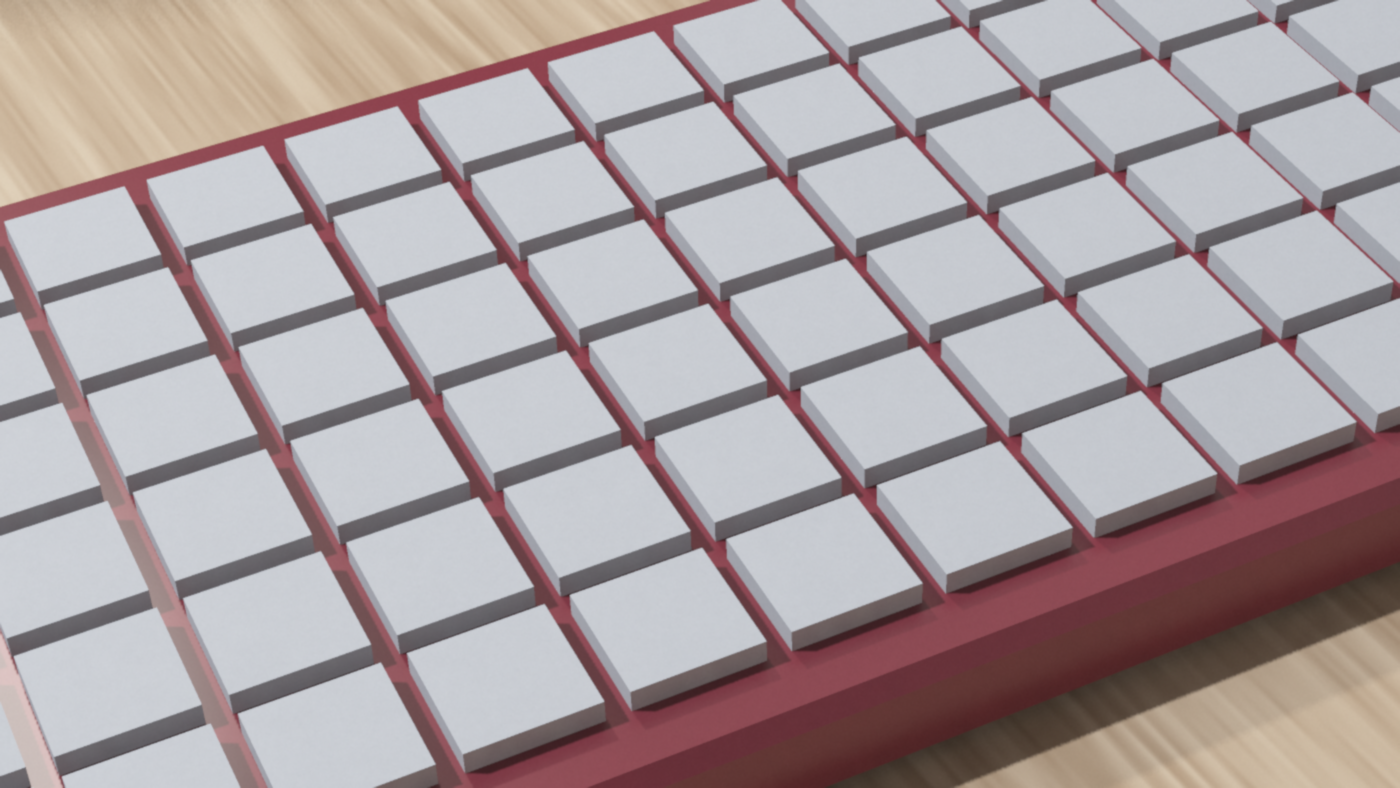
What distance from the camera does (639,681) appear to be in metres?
0.29

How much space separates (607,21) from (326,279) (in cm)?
8.9

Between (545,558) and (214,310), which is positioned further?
(214,310)

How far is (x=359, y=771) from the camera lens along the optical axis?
0.933ft

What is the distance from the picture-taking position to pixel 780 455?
12.53 inches

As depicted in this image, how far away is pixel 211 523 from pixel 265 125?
102 mm

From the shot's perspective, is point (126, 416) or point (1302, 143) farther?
point (1302, 143)

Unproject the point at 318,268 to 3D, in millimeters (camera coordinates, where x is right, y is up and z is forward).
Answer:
(-48, 16, 347)

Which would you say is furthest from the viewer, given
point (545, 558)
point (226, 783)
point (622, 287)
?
point (622, 287)

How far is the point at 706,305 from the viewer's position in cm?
33.9

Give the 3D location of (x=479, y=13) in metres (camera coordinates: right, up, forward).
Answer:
(-0.033, 0.058, 0.419)

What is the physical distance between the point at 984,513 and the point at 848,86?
0.08 metres

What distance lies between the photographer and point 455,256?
34.8cm

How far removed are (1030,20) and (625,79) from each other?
0.06 metres

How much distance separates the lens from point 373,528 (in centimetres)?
31.4

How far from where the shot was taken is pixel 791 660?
0.30 meters

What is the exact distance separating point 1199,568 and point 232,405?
114 mm

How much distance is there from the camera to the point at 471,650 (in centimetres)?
29.7

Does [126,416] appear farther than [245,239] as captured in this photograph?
No

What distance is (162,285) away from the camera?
0.34 meters

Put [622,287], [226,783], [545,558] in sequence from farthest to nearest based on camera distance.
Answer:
[622,287], [545,558], [226,783]

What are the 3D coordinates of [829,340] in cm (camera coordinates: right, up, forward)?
(1.6, 0.6, 33.3)

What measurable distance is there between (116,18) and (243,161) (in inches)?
2.73
